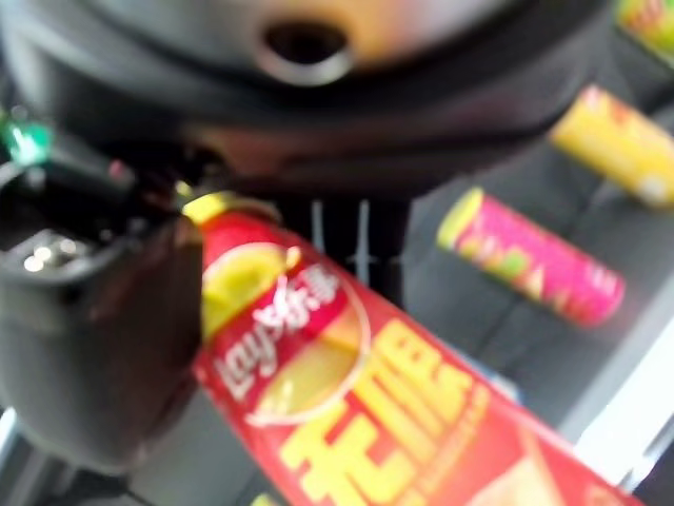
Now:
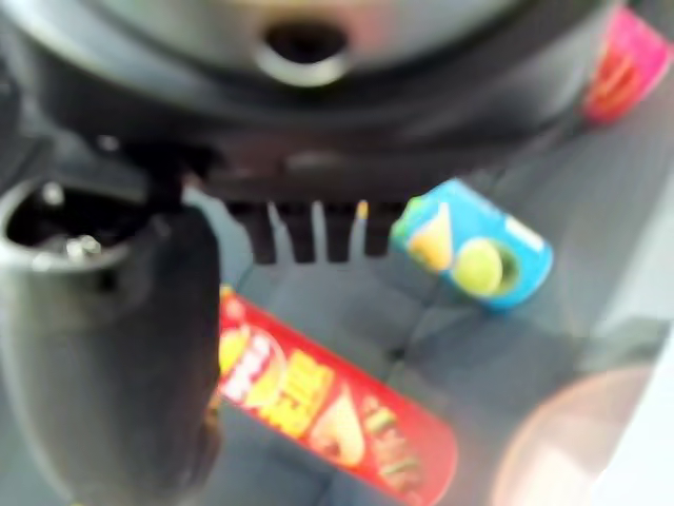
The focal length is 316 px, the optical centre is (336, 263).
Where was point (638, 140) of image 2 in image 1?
[627, 357]
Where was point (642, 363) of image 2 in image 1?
out of view
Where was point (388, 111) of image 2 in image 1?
on the gripper
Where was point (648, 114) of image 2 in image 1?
[638, 340]
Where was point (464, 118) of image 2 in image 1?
on the gripper
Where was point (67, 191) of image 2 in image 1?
on the gripper
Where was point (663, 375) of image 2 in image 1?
out of view
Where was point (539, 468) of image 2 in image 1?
out of view
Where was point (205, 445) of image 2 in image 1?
on the gripper
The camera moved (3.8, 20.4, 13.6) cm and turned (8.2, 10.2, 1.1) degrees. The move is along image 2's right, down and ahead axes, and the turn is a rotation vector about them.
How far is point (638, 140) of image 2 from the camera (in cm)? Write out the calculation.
In image 1: (627, 357)
Lens distortion: small
Without the rotation = (627, 357) rotated by (-8.2, -10.2, -1.1) degrees = (549, 388)
Disparity in y = 388 − 140 = 248 px
Pixels from centre = 388 − 263 = 125 px
Depth = (focal length × move down − pixels from centre × move ahead) / disparity = (316 × 20.4 − 125 × 13.6) / 248 = (6446.4 − 1700) / 248 = 4746.4 / 248 = 19.1 cm
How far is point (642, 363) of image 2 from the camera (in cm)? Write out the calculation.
In image 1: out of view, so can't triangulate
Depth ≈ 13.1 cm
